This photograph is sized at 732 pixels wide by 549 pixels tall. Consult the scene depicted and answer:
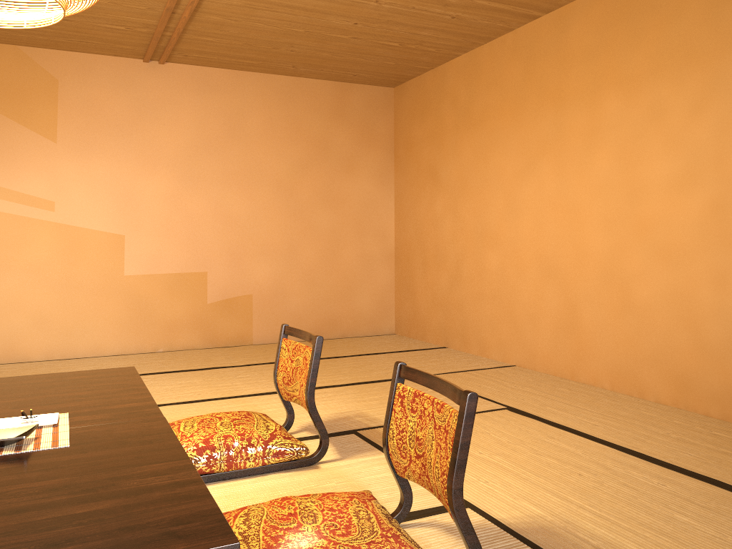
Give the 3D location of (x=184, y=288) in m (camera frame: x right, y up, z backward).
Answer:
(-1.61, -0.01, -5.62)

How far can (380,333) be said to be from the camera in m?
6.48

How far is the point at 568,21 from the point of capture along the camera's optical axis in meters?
4.18

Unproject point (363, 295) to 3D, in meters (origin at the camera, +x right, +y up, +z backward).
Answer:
(-0.03, -0.08, -6.38)

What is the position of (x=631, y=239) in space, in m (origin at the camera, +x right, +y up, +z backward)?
(1.59, 0.29, -3.78)

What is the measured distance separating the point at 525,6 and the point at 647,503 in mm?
3293

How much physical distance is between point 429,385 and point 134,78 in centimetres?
456

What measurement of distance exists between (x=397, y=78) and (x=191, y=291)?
9.10ft

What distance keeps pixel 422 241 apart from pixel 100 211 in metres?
2.84

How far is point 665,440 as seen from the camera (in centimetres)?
296

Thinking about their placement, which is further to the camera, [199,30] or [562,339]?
[199,30]

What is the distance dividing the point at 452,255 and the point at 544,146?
1394 mm

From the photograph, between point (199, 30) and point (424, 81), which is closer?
point (199, 30)

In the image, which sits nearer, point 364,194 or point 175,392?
point 175,392

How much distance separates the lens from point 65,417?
83.0 inches

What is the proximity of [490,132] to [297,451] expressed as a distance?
3.31 metres

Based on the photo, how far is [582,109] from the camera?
4.10m

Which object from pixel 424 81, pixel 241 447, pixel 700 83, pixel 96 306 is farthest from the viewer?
pixel 424 81

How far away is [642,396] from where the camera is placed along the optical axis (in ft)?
12.3

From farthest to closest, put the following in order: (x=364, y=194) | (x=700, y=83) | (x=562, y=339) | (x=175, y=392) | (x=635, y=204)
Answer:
(x=364, y=194)
(x=562, y=339)
(x=175, y=392)
(x=635, y=204)
(x=700, y=83)

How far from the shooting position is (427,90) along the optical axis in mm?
5809

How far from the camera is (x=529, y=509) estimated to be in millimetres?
2206

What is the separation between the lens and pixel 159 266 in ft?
18.1
